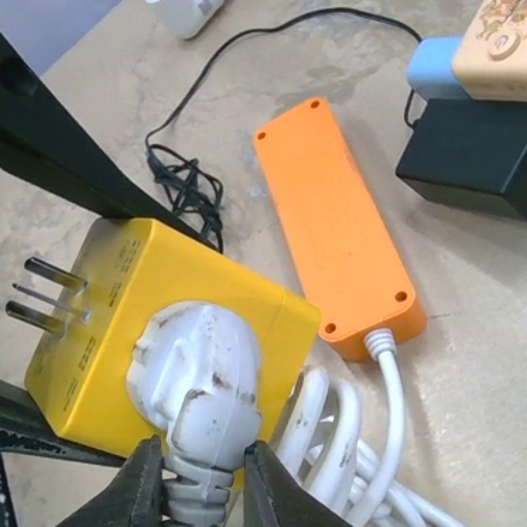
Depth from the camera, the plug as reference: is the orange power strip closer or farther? farther
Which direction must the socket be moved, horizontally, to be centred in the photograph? right
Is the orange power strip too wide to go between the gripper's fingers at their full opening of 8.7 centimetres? No.
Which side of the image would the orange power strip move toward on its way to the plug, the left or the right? left
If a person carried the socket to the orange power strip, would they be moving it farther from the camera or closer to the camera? farther
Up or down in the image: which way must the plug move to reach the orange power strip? up
